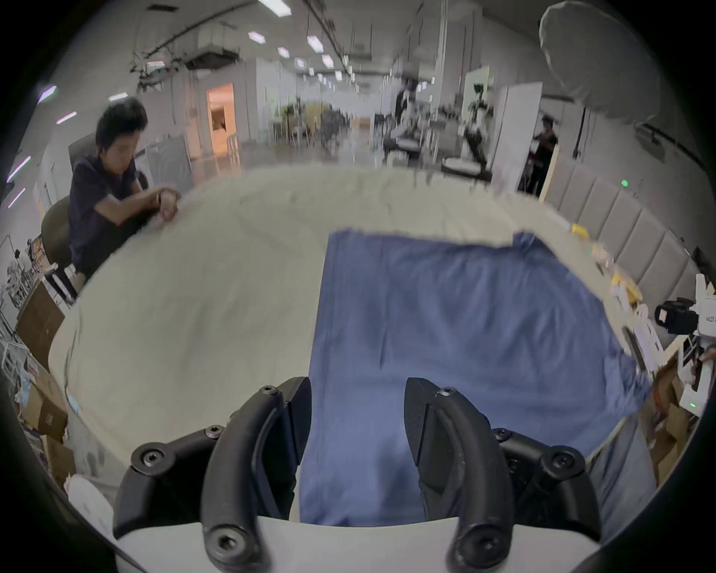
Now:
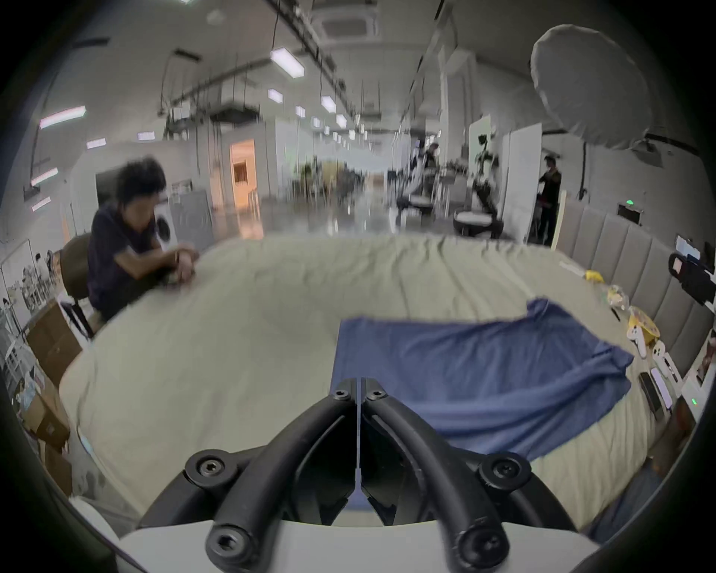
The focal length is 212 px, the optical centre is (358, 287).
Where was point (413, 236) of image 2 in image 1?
[400, 169]
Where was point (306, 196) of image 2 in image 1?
[288, 139]
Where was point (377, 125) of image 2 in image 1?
[366, 67]
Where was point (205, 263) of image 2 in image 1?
[187, 199]
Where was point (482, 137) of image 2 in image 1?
[478, 85]
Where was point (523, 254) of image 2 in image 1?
[510, 197]
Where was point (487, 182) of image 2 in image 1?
[479, 131]
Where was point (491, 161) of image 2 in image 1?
[485, 111]
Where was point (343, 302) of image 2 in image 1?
[331, 219]
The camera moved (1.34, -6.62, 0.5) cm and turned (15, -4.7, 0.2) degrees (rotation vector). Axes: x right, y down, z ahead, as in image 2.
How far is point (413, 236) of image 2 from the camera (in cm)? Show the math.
In image 1: (400, 169)
Lens distortion: too large to triangulate
Depth ≈ 98.6 cm
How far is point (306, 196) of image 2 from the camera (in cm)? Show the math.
In image 1: (288, 139)
Lens distortion: too large to triangulate
Depth ≈ 565.6 cm
